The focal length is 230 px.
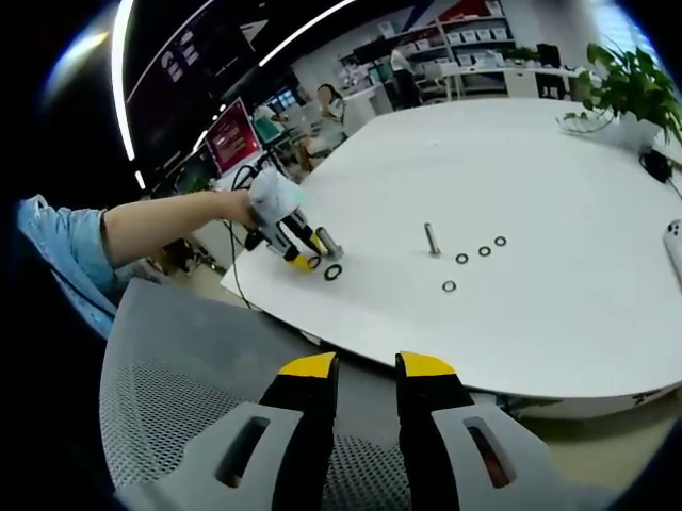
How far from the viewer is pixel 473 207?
36.3 cm

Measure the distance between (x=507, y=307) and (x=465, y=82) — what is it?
5.01m

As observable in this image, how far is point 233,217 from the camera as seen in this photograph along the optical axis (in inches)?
13.05

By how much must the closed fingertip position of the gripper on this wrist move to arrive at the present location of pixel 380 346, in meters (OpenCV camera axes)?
(0.021, 0.063, 0.142)

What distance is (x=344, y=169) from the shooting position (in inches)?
28.64

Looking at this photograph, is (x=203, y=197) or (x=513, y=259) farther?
(x=203, y=197)

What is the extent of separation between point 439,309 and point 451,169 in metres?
0.36

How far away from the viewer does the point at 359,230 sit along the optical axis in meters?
0.46

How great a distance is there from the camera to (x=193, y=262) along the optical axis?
3.29 metres

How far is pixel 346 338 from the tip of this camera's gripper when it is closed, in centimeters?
18.3

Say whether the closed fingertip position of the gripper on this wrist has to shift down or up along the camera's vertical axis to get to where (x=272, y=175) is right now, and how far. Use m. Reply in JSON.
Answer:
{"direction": "up", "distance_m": 0.166}

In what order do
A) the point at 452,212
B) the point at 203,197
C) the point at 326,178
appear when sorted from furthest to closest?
the point at 326,178 → the point at 452,212 → the point at 203,197

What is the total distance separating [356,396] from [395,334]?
0.308 feet

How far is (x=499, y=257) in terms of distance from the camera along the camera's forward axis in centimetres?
27.6

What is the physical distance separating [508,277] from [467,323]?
0.287 ft

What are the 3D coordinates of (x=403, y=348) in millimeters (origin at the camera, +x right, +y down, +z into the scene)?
(59, 116, 255)

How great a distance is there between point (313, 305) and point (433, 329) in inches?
7.94

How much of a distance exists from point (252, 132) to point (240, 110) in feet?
0.37

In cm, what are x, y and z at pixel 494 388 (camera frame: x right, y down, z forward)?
(14.7, 14.1, 17.2)

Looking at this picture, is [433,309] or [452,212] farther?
[452,212]

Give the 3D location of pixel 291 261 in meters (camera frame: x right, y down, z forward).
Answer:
(-0.117, 0.013, 0.399)

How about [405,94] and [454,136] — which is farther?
[405,94]

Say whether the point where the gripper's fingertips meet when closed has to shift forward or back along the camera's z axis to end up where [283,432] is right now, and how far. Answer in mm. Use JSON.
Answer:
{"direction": "back", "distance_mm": 81}

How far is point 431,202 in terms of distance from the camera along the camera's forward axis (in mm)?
419

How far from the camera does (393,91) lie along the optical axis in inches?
145.48

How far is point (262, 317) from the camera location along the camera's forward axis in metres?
0.41

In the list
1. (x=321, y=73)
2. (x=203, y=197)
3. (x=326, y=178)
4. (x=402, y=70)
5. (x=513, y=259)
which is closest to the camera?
(x=513, y=259)
